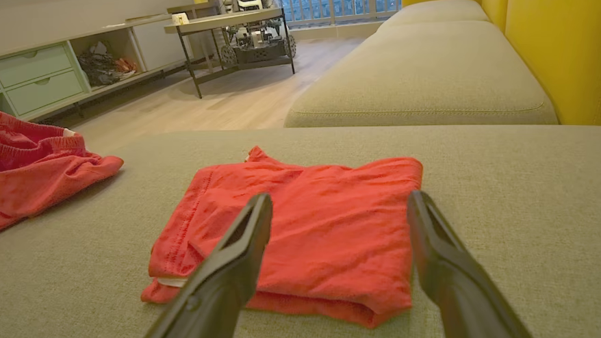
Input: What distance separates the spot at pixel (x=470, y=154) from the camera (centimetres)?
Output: 36 cm
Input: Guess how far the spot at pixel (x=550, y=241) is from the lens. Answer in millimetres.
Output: 233 mm
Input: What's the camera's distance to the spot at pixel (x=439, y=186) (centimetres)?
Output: 32 cm
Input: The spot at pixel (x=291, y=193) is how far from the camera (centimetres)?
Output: 29 cm
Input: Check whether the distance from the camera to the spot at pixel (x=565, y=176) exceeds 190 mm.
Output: yes
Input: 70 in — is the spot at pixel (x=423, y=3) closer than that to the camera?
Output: no
